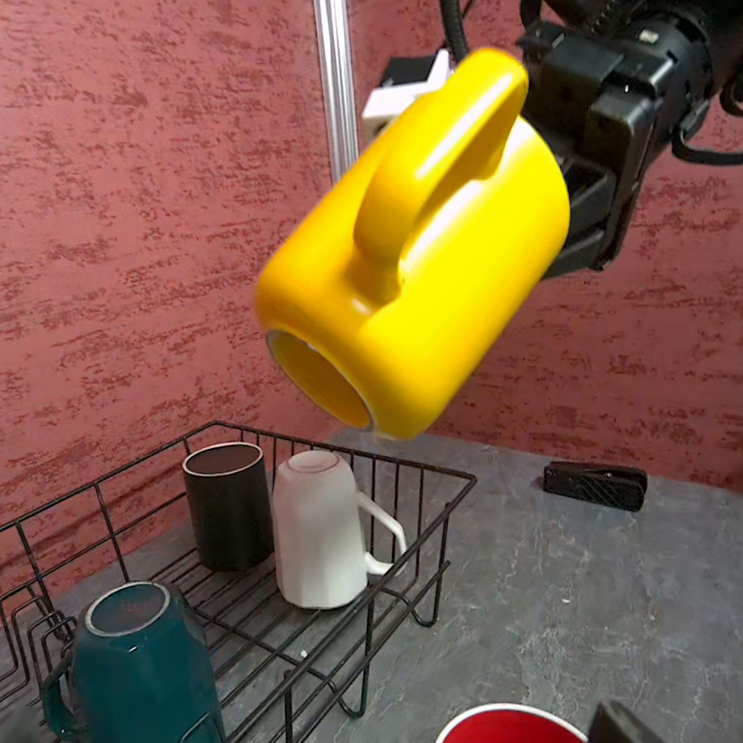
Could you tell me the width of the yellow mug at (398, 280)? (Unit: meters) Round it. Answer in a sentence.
The width of the yellow mug at (398, 280) is 0.07 m.

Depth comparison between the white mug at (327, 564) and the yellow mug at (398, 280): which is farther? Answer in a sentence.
Seen from the camera, of the white mug at (327, 564) and the yellow mug at (398, 280) the further one is the white mug.

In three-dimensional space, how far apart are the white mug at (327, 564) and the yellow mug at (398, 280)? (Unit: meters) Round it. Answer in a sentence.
From the white mug at (327, 564) to the yellow mug at (398, 280) it is 0.34 m.

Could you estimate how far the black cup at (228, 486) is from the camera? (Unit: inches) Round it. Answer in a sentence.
The estimated depth of the black cup at (228, 486) from the camera is 20 in.

